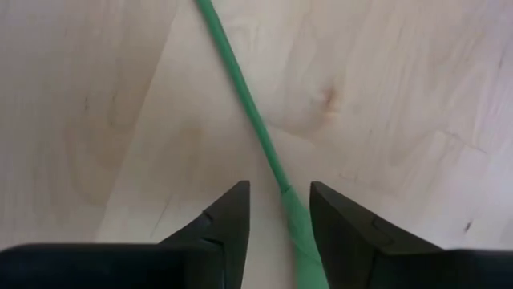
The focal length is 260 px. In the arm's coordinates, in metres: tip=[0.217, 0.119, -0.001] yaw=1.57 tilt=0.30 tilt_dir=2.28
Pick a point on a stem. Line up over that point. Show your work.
Stem: at (264, 144)
Going straight down, the gripper lands at: (274, 180)
Offset right in the picture ≈ -0.005 m
Offset up in the picture ≈ 0.017 m
Picture right, in the arm's axes = (cos(yaw), sin(yaw)) = (cos(1.57), sin(1.57)) = (0.001, 1.000)
Picture up, in the arm's axes = (-sin(yaw), cos(yaw)) = (-1.000, 0.001)
Move = offset right × picture right + offset up × picture up = -0.005 × (0.001, 1.000) + 0.017 × (-1.000, 0.001) = (-0.017, -0.005) m
New position = tip + move = (0.217, 0.119) + (-0.017, -0.005) = (0.200, 0.114) m
Distance to move = √((-0.017)² + (-0.005)²) = 0.018 m
Lined up to begin with (within 0.02 m)? 0.018 < 0.02, so yes
